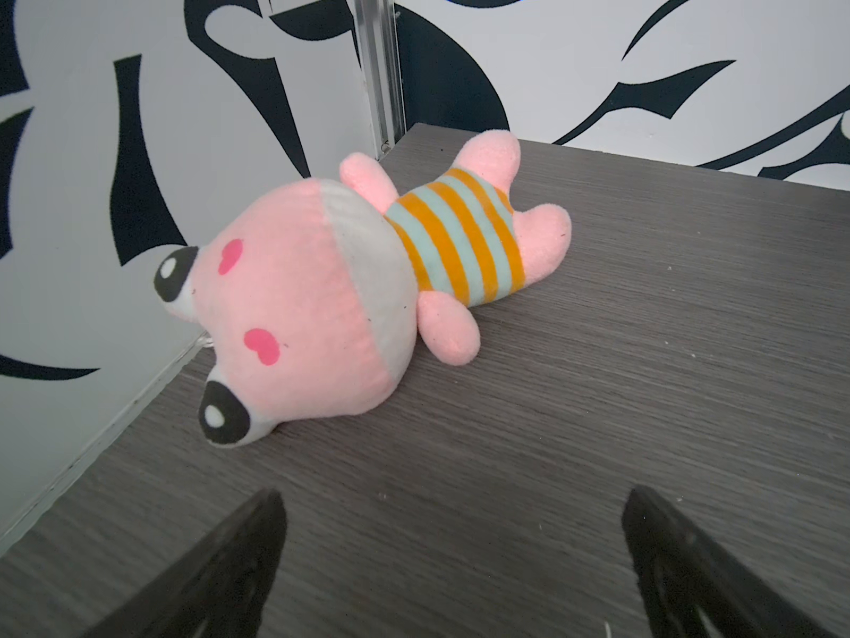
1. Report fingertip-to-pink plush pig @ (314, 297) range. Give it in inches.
3.4
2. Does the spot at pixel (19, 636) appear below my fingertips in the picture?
yes
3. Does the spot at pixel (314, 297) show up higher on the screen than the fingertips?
yes
